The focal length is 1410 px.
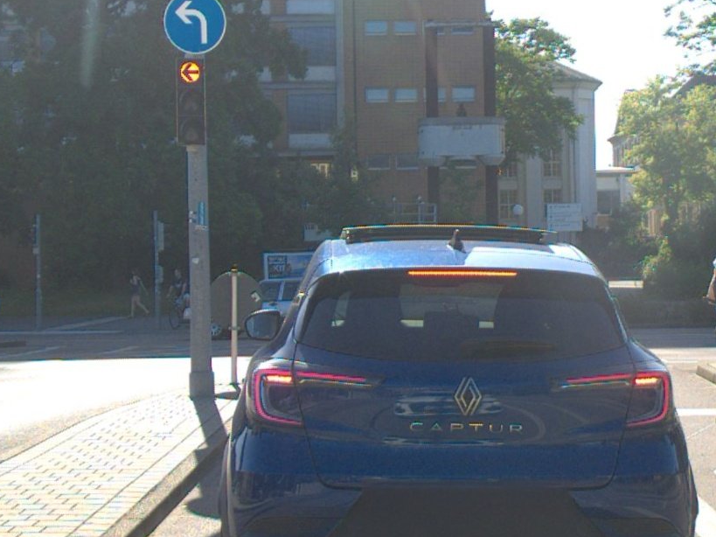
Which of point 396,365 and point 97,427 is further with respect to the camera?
point 97,427

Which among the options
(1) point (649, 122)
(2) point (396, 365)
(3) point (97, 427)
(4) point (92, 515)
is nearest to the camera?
(2) point (396, 365)

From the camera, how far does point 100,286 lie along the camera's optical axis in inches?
2255

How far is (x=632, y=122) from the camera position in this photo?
254ft

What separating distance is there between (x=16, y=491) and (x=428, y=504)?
425 cm

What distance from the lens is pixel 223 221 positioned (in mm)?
53935

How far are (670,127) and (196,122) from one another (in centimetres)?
3458

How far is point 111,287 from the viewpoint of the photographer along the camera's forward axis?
57.3 m

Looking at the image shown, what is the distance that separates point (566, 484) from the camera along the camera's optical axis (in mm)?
4819

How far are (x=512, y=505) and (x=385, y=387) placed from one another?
59 cm

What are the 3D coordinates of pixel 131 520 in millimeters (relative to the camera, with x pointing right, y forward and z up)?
(-1182, 7507, -1256)

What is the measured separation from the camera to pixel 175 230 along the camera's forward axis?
2130 inches

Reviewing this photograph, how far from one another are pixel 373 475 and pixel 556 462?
63 centimetres

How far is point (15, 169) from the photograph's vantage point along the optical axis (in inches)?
1988

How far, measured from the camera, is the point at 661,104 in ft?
256

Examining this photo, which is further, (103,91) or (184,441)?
(103,91)

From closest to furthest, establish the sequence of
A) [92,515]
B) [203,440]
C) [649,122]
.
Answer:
[92,515]
[203,440]
[649,122]

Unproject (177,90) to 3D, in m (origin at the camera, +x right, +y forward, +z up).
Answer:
(-7.00, 55.48, 6.62)

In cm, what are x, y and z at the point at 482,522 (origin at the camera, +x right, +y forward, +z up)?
(43, 485, -83)

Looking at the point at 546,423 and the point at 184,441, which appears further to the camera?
the point at 184,441

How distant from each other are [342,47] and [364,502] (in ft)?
248

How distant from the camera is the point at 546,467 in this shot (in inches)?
191

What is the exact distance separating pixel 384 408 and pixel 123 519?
309 centimetres
